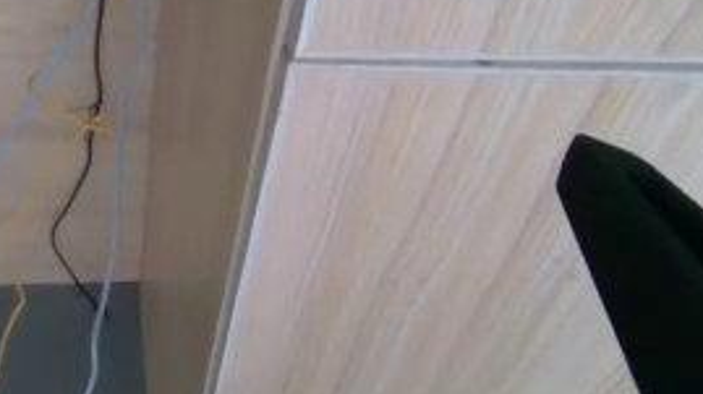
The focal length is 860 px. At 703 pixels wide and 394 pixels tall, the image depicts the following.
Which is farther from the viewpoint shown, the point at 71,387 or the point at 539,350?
the point at 71,387

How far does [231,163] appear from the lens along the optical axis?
51.7cm

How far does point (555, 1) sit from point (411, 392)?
331 mm

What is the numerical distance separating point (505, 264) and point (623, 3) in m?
0.184

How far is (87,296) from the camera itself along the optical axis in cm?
122.1

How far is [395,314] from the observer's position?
1.859ft

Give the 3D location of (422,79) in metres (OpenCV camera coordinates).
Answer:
(0.030, -0.052, 0.423)

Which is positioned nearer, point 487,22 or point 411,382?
point 487,22

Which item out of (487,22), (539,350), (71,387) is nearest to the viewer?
(487,22)

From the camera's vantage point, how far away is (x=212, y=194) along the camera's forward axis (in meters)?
0.574

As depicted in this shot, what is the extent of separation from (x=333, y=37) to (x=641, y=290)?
28.8 cm

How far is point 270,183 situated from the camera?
457mm

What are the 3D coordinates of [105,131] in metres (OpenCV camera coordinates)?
(-0.297, -0.075, 1.054)

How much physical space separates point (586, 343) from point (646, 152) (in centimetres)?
18.2

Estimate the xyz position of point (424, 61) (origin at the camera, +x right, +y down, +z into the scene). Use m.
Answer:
(0.031, -0.059, 0.415)

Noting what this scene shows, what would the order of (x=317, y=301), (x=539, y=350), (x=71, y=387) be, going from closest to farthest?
(x=317, y=301) → (x=539, y=350) → (x=71, y=387)

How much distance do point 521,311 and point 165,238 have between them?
0.387 m

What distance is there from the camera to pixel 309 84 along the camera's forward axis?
41.2 centimetres

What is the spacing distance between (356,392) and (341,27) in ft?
1.060

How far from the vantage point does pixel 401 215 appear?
49.5cm

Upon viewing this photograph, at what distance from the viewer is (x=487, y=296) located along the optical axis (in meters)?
0.567

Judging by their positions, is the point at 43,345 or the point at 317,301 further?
the point at 43,345

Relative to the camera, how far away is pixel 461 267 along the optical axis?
1.772 ft
